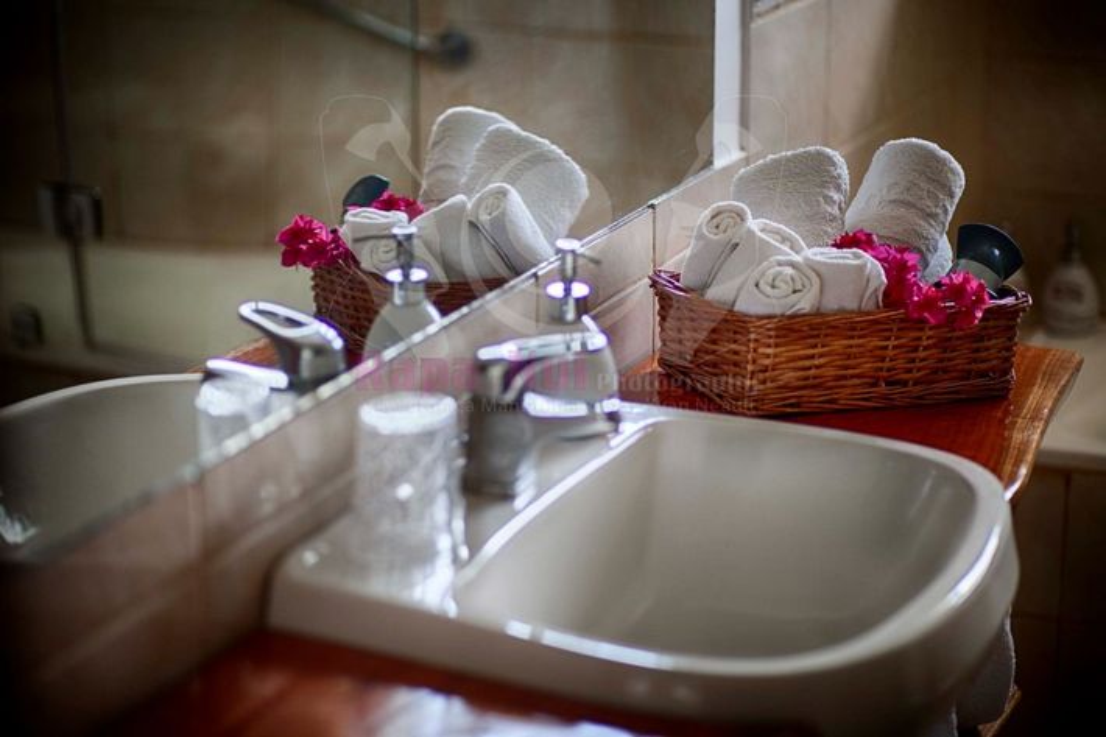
Prompt: How wide is the folded white towel seen at [908, 198], so I know how far to open the claw (m)? Tell me briefly.
Response: I'd say 0.09 metres.

